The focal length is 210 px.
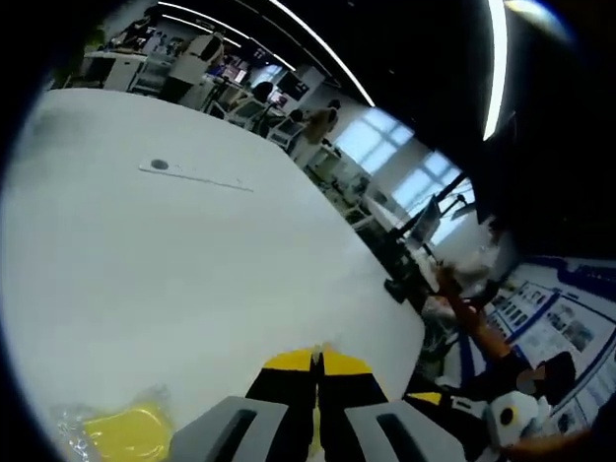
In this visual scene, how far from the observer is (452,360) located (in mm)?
1855

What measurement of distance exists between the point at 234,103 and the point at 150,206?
2299 millimetres

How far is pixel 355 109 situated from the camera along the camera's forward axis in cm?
465.2

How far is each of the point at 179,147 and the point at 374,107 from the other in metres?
5.331

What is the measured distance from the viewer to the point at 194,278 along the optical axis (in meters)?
0.227

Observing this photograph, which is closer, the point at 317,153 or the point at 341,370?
the point at 341,370

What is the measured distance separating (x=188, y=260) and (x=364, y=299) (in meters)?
0.388

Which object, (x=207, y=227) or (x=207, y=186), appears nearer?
(x=207, y=227)

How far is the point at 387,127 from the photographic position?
4286 millimetres

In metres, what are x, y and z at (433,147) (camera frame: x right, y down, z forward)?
(2.724, -1.954, 3.771)

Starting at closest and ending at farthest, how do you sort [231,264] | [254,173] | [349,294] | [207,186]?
[231,264], [207,186], [349,294], [254,173]

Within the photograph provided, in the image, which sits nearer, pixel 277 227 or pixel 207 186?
pixel 207 186

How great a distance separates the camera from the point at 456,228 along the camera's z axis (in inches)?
137.06

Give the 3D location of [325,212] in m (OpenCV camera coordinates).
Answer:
(0.064, -0.068, 0.758)

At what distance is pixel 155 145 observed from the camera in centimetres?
35.5

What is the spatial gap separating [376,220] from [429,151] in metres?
3.119

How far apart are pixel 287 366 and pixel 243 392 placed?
0.447 ft

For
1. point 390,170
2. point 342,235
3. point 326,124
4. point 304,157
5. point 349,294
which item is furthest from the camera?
point 390,170

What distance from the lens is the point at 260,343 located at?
0.219 metres

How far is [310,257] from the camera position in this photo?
0.448 meters

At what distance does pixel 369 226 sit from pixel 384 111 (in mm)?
3843

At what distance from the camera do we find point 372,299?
1.591 feet

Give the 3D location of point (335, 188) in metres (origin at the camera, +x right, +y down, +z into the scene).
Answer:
(0.601, -0.943, 4.536)
